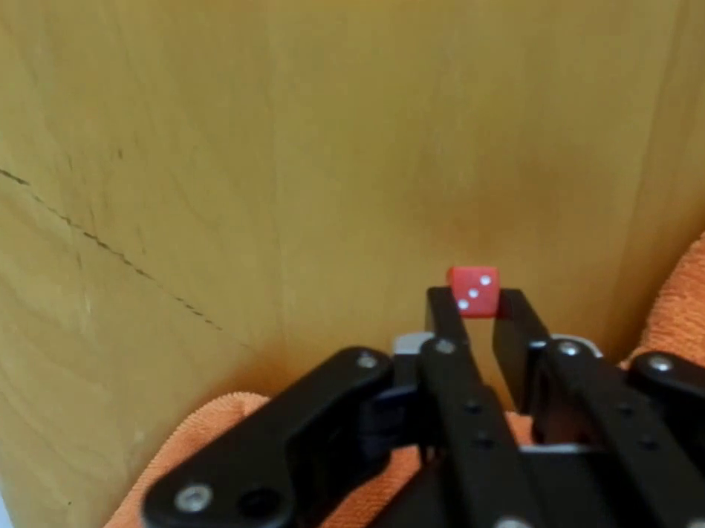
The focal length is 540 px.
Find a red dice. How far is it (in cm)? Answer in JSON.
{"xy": [475, 289], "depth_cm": 16.8}
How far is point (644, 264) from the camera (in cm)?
19.8
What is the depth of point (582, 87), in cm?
17.4
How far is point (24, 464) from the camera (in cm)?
26.0
